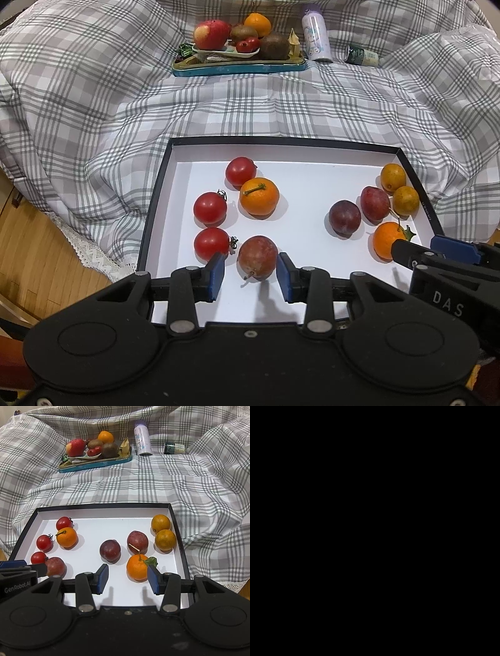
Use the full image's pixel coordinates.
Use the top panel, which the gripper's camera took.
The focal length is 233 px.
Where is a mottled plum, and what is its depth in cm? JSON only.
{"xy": [257, 256], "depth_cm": 20.9}
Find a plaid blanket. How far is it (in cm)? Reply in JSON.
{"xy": [94, 109], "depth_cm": 34.7}
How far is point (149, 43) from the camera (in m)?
0.431
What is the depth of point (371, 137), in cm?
35.0
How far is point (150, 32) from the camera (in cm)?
43.0
